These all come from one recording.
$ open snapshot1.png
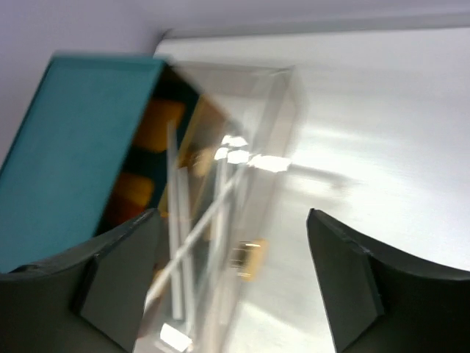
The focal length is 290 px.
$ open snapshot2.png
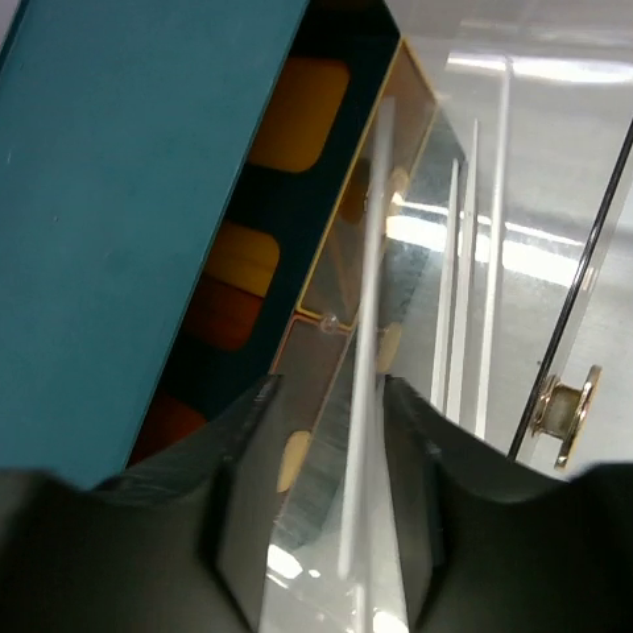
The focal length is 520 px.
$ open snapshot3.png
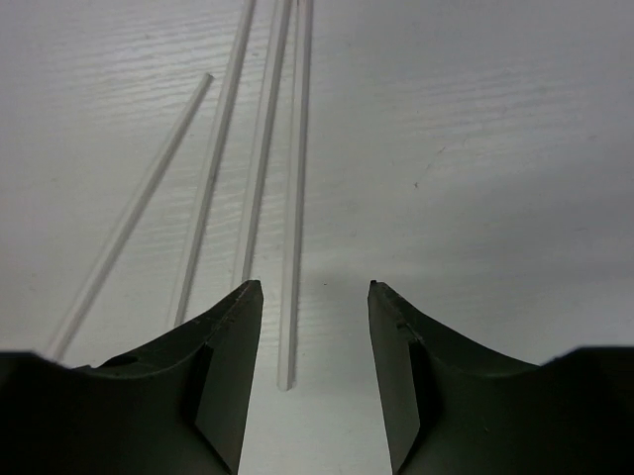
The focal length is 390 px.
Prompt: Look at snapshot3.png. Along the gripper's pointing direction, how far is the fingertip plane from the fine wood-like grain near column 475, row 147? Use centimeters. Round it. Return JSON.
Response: {"value_cm": 6}

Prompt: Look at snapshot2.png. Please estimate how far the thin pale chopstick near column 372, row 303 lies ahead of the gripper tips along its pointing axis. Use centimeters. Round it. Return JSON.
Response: {"value_cm": 16}

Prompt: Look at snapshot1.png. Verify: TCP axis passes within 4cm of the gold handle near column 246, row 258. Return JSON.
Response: {"value": false}

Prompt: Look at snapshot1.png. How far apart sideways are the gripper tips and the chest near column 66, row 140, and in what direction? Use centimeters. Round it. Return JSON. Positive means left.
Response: {"left_cm": 20}

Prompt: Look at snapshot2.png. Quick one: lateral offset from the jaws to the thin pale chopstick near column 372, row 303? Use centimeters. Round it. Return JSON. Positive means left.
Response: {"left_cm": -3}

